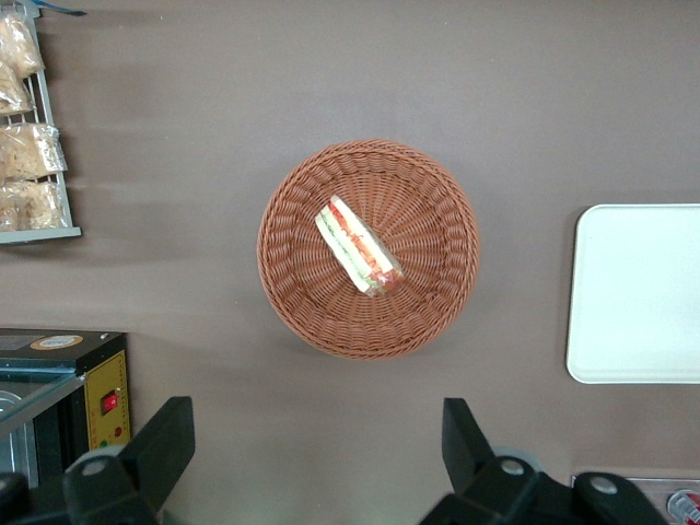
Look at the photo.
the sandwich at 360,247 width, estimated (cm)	5
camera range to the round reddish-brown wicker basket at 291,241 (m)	0.60
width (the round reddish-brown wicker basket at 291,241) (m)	0.29
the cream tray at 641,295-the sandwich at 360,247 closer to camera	sandwich
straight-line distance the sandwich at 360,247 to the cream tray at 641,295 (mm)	426
